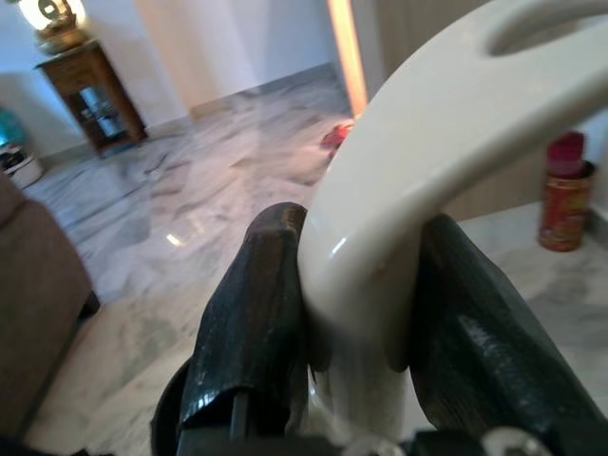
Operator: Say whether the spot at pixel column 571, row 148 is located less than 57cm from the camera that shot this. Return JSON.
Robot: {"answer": false}
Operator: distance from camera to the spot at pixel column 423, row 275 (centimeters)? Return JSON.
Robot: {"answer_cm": 6.6}
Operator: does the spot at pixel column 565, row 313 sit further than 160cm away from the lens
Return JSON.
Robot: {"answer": false}
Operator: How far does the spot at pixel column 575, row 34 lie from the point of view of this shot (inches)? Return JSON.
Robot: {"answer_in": 2.4}
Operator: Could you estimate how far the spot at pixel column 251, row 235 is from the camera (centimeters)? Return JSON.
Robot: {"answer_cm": 8.2}
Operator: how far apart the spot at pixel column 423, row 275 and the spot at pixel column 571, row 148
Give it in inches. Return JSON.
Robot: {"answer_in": 38.7}
